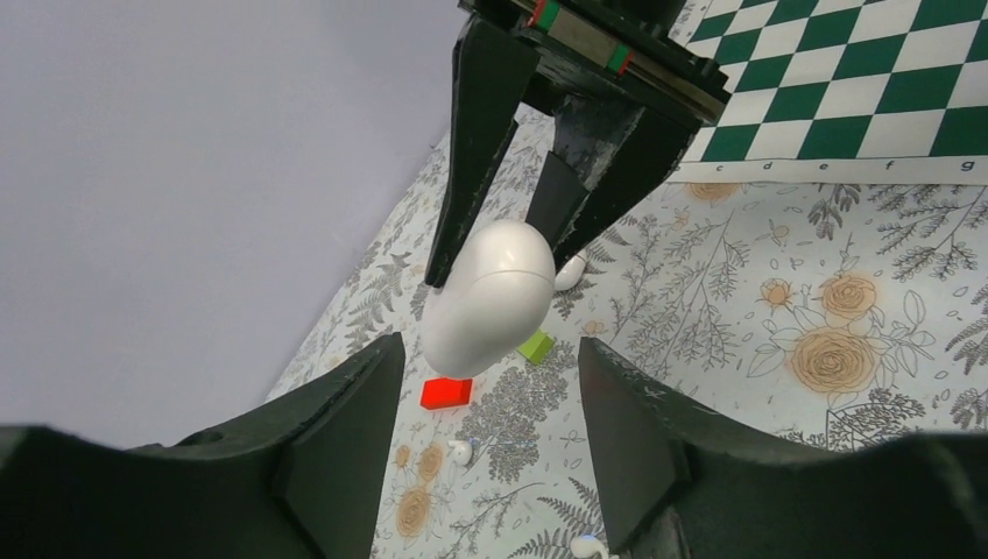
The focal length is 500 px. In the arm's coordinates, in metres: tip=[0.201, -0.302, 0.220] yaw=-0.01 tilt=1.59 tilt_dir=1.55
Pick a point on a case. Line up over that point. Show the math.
Case: at (491, 301)
Going straight down, the gripper lands at: (489, 347)
Offset right in the picture ≈ 0.011 m
Offset up in the picture ≈ 0.004 m
Picture right, in the arm's axes = (cos(yaw), sin(yaw)) = (cos(-0.01), sin(-0.01)) = (1.000, -0.010)
Picture up, in the arm's axes = (-sin(yaw), cos(yaw)) = (0.010, 1.000)
Move = offset right · picture right + offset up · picture up = 0.011 · (1.000, -0.010) + 0.004 · (0.010, 1.000) = (0.011, 0.004) m
New position = tip + move = (0.201, -0.302) + (0.011, 0.004) = (0.212, -0.298) m
Distance to move = √(0.011² + 0.004²) = 0.012 m
Already lined up (within 0.02 m)? 0.012 < 0.02, so yes
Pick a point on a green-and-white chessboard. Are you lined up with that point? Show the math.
Green-and-white chessboard: at (886, 83)
Going straight down, the gripper lands at: (489, 347)
Offset right in the picture ≈ 0.191 m
Offset up in the picture ≈ 0.248 m
Picture right, in the arm's axes = (cos(yaw), sin(yaw)) = (cos(-0.01), sin(-0.01)) = (1.000, -0.010)
Picture up, in the arm's axes = (-sin(yaw), cos(yaw)) = (0.010, 1.000)
Move = offset right · picture right + offset up · picture up = 0.191 · (1.000, -0.010) + 0.248 · (0.010, 1.000) = (0.193, 0.246) m
New position = tip + move = (0.201, -0.302) + (0.193, 0.246) = (0.394, -0.056) m
Distance to move = √(0.193² + 0.246²) = 0.313 m
Lined up (within 0.02 m)? 0.313 ≥ 0.02, so no
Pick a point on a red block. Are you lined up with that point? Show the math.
Red block: at (447, 394)
Going straight down, the gripper lands at: (489, 347)
Offset right in the picture ≈ -0.198 m
Offset up in the picture ≈ 0.137 m, after correcting for the viewing angle (in raw pixels, the point is below the landing spot)
Picture right, in the arm's axes = (cos(yaw), sin(yaw)) = (cos(-0.01), sin(-0.01)) = (1.000, -0.010)
Picture up, in the arm's axes = (-sin(yaw), cos(yaw)) = (0.010, 1.000)
Move = offset right · picture right + offset up · picture up = -0.198 · (1.000, -0.010) + 0.137 · (0.010, 1.000) = (-0.197, 0.139) m
New position = tip + move = (0.201, -0.302) + (-0.197, 0.139) = (0.004, -0.163) m
Distance to move = √((-0.197)² + 0.139²) = 0.241 m
Lined up (within 0.02 m)? 0.241 ≥ 0.02, so no
